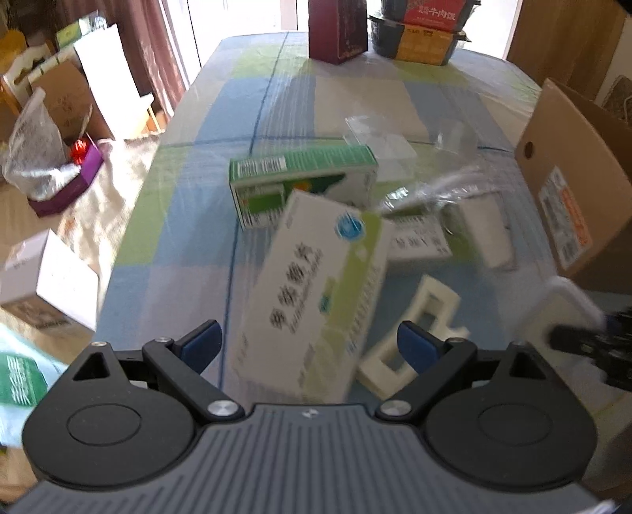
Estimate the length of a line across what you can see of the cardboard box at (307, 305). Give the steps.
Physical span ~ 7.2 cm
Edge pixels: (253, 289), (370, 324)
Apparent span = sqrt((370 - 253)**2 + (324 - 289)**2) = 122 px
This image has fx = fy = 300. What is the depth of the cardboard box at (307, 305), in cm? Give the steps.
Depth = focal length * physical span / apparent span = 300 * 7.2 / 122 = 17.7 cm
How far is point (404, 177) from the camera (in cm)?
28.5
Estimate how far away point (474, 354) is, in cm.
8.2
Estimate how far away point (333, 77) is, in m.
0.411
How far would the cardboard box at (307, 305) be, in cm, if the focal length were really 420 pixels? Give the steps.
Depth = focal length * physical span / apparent span = 420 * 7.2 / 122 = 24.8 cm
